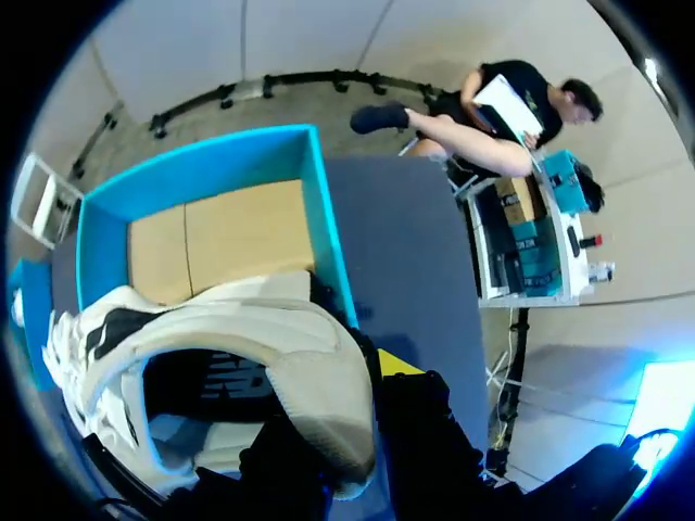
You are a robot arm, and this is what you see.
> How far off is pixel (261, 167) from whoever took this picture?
286 millimetres.
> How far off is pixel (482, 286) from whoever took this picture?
1318 millimetres.
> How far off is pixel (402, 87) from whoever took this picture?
1494 millimetres.
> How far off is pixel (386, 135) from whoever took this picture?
1356 millimetres.
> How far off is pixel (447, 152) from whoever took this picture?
728 millimetres.
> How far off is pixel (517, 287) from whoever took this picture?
1137 millimetres.
